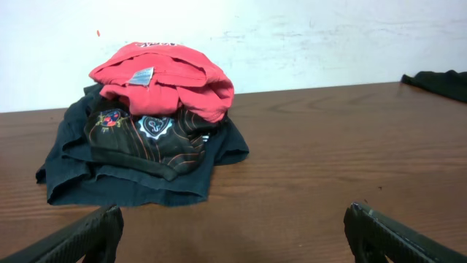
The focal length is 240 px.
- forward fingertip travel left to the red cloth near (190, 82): 26.2 cm.
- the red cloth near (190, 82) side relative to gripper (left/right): Left.
